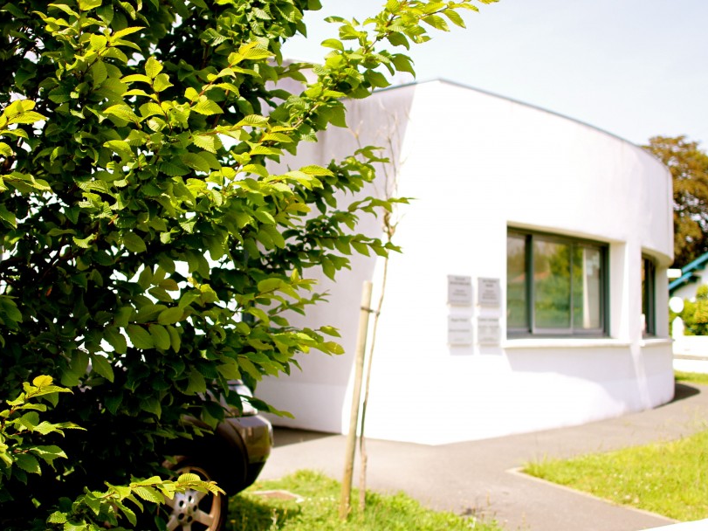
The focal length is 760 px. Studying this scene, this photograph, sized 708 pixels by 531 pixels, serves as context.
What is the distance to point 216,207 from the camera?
2390mm

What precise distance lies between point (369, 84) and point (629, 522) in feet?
16.3

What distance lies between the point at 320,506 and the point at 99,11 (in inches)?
188

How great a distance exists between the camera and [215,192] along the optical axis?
2.23 m

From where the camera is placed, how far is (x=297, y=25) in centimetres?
295

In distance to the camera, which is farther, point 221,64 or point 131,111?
point 221,64

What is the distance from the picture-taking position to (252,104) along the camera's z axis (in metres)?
3.15

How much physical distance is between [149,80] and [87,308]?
2.75ft

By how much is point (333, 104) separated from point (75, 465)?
61.6 inches

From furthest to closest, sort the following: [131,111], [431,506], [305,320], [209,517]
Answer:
[305,320] → [431,506] → [209,517] → [131,111]

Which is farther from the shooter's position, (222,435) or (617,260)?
(617,260)

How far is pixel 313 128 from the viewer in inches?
106

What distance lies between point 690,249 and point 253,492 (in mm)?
40994

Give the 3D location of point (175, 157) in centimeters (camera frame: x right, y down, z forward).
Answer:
(-52, -31, 220)

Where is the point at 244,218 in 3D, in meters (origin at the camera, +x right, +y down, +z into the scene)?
(-0.34, -0.15, 2.39)

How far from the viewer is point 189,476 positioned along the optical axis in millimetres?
2457

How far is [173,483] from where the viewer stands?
2442 millimetres

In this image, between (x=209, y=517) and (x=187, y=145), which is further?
(x=209, y=517)

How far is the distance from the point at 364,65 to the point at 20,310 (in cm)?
148

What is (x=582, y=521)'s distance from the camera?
6.37 m

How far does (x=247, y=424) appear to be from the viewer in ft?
18.9

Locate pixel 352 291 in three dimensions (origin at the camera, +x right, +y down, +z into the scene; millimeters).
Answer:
(-30, 365, 10835)

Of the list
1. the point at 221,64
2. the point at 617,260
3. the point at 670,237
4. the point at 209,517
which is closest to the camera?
the point at 221,64
